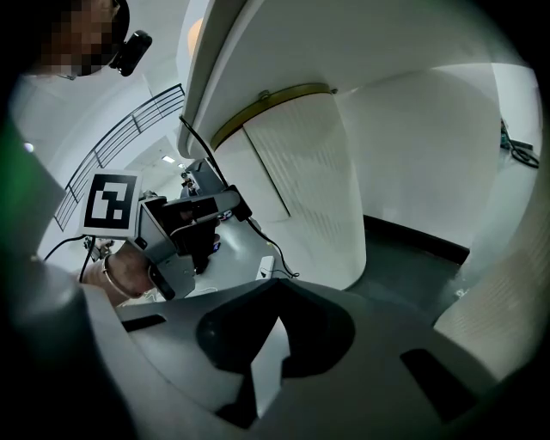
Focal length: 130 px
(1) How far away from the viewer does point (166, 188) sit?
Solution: roughly 4.58 m
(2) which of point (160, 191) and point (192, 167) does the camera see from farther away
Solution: point (160, 191)
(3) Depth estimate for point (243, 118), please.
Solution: roughly 0.20 m
